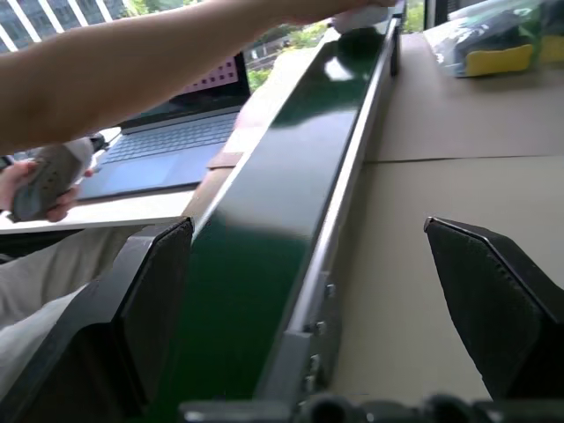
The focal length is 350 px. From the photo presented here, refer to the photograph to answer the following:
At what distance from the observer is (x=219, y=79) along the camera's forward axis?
0.668 m

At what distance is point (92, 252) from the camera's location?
0.697 m

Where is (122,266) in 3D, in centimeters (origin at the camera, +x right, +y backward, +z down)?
(-3.3, -7.1, 1.1)

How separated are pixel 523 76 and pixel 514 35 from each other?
0.051 m

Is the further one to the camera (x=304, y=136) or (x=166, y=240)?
(x=304, y=136)

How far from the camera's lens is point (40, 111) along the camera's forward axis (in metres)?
0.282

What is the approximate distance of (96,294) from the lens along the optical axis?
0.065 metres

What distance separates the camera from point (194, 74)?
1.069 feet

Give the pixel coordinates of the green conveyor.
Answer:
(265, 211)

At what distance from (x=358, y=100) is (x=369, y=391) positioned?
228 millimetres

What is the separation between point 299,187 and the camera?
0.757ft

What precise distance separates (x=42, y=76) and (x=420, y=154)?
1.130 feet

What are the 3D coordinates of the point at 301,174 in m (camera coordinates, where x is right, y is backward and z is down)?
(0.013, -0.240, -0.027)

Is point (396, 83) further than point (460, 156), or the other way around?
point (396, 83)

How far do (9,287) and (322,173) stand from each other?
2.326 feet

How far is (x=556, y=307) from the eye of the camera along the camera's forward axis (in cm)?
6.1

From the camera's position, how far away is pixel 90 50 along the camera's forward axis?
281 mm

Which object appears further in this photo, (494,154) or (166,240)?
(494,154)
